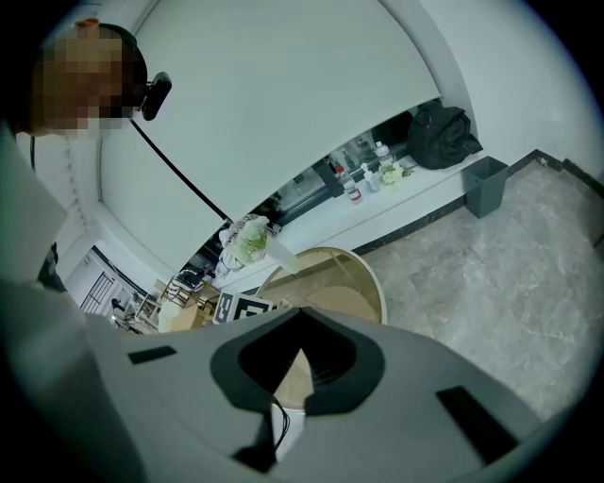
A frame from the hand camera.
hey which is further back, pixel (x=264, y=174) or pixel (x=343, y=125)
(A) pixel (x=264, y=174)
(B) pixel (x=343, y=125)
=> A
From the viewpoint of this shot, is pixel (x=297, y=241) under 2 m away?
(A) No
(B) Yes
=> B
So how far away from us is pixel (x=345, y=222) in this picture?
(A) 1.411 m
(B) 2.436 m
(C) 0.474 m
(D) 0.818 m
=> D
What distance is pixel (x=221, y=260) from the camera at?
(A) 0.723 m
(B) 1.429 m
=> B
